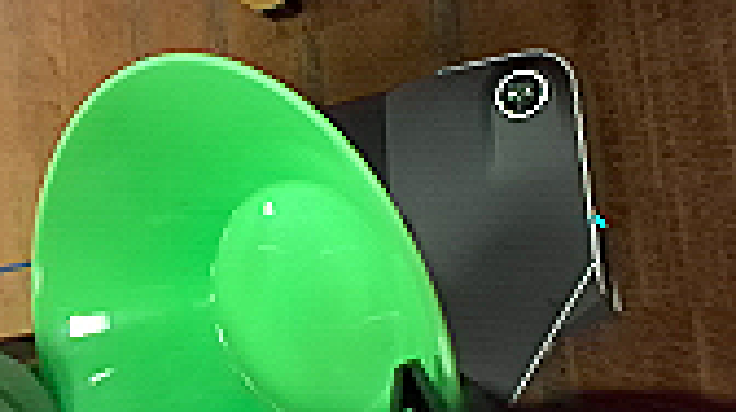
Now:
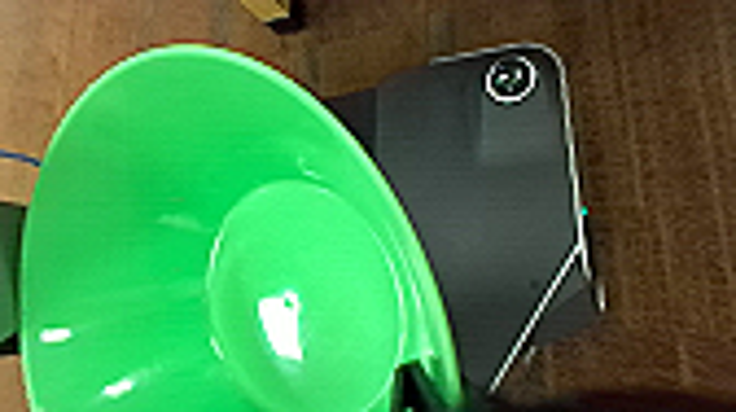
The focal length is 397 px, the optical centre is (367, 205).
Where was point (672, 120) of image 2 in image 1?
[692, 94]
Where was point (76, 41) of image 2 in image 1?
[70, 37]
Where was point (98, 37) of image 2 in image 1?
[91, 32]
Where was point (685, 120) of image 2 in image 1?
[706, 93]
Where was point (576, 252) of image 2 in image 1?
[593, 267]
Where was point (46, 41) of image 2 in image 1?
[40, 39]
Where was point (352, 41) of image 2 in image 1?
[352, 24]
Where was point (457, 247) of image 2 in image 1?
[476, 264]
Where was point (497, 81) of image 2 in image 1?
[506, 97]
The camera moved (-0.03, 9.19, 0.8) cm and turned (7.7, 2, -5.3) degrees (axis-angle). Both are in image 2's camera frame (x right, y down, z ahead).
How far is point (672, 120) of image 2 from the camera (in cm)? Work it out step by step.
In image 1: (692, 94)
Lens distortion: small
Without the rotation = (692, 94) rotated by (-7.7, -2, 5.3) degrees = (669, 180)
Disparity in y = 180 − 120 = 60 px
Pixels from centre = 180 − 205 = -25 px
Depth = (focal length × move down − pixels from centre × move ahead) / disparity = (397 × 9.19 − (-25) × 0.8) / 60 = (3648.43 − (-20)) / 60 = 3668.43 / 60 = 61.1 cm
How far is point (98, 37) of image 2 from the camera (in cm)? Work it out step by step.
In image 1: (91, 32)
Lens distortion: small
Without the rotation = (91, 32) rotated by (-7.7, -2, 5.3) degrees = (100, 65)
Disparity in y = 65 − 37 = 28 px
Pixels from centre = 65 − 205 = -140 px
Depth = (focal length × move down − pixels from centre × move ahead) / disparity = (397 × 9.19 − (-140) × 0.8) / 28 = (3648.43 − (-112)) / 28 = 3760.43 / 28 = 134.3 cm
